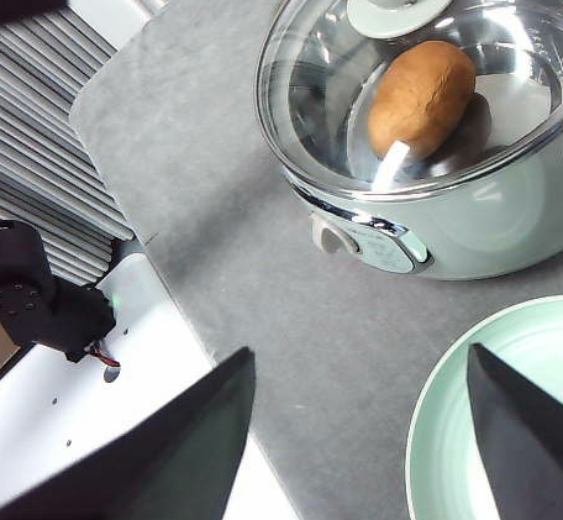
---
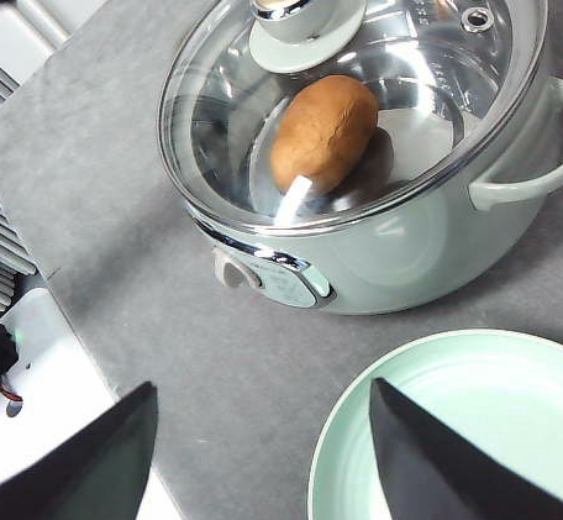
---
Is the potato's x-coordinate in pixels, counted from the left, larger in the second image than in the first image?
no
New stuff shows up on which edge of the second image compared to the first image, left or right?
right
